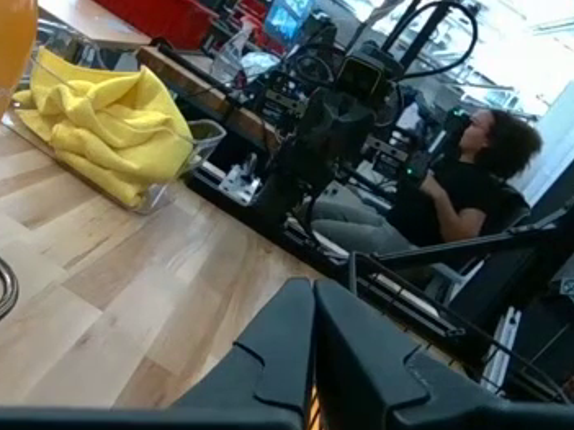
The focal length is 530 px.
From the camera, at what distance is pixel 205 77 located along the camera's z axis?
2.014 meters

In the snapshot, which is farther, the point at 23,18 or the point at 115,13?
the point at 115,13

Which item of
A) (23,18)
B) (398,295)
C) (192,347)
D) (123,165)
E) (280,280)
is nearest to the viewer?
(23,18)

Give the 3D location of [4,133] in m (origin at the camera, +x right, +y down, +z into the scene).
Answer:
(-0.312, -0.090, 0.569)

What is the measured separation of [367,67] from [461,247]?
321 mm

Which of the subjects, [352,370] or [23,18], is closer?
[352,370]

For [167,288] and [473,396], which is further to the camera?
[167,288]

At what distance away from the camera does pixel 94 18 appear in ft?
5.931

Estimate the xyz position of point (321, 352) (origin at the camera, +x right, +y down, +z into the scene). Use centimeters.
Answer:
(0.6, 2.3, 9.1)

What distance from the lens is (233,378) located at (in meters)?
0.065

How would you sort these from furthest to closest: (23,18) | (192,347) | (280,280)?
(280,280) → (192,347) → (23,18)

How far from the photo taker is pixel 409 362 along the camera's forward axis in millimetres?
70

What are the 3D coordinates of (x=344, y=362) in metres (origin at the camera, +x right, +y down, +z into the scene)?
(0.008, 0.022, 0.079)

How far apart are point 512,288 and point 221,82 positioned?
63.70 inches

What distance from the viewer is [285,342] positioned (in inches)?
2.97

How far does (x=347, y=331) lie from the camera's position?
0.081 meters

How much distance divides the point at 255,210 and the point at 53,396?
489mm

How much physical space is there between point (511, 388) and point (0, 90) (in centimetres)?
77.6

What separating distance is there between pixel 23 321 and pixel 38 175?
0.230 metres

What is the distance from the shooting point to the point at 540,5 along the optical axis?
485.7 centimetres

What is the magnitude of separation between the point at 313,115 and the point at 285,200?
0.211 metres

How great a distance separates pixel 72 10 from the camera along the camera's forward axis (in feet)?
5.583

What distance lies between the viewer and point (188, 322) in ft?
1.538
